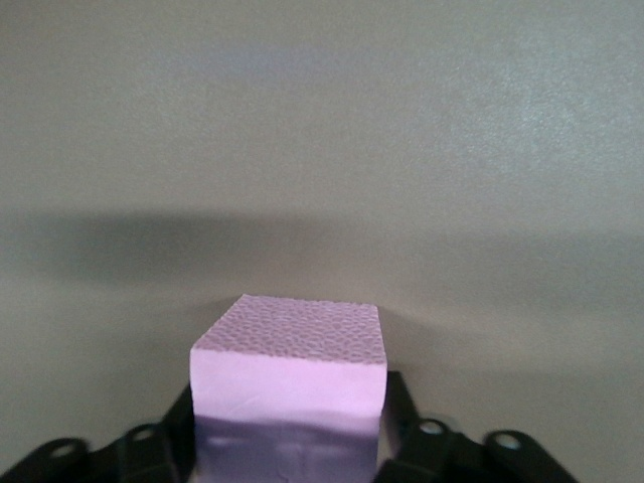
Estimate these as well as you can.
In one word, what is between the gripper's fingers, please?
Block
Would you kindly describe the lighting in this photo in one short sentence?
The lighting is soft and rather dim, with a blurry shadow band across the grey background.
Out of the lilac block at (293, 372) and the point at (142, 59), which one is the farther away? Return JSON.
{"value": "point at (142, 59)"}
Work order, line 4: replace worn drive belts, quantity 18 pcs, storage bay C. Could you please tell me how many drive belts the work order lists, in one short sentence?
The work order lists 18 pcs of drive belts.
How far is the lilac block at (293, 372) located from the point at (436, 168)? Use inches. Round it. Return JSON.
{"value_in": 4}
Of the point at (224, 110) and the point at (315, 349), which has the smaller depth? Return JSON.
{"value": "point at (315, 349)"}
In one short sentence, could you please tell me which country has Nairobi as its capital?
Nairobi is the capital of Kenya.
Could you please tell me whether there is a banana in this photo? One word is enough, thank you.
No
